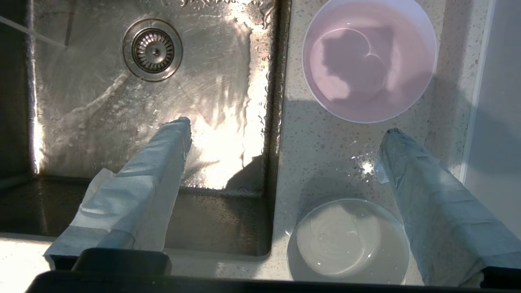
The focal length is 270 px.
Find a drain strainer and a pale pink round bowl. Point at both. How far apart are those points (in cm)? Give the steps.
Drain strainer: pixel (152, 48), depth ~ 50.9 cm
Pale pink round bowl: pixel (369, 52), depth ~ 27.4 cm
Difference in the image plane ~ 33.5 cm
Depth difference = 50.9 - 27.4 = 23.5 cm
Total distance = sqrt(difference in the image plane**2 + depth difference**2) = sqrt(33.5**2 + 23.5**2) = 40.9 cm
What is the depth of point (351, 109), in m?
0.272
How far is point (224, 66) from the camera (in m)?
0.501
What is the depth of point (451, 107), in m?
0.250
